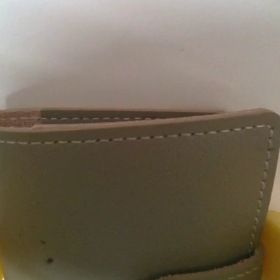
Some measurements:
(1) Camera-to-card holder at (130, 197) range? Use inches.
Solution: 2.6
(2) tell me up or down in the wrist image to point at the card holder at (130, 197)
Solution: up
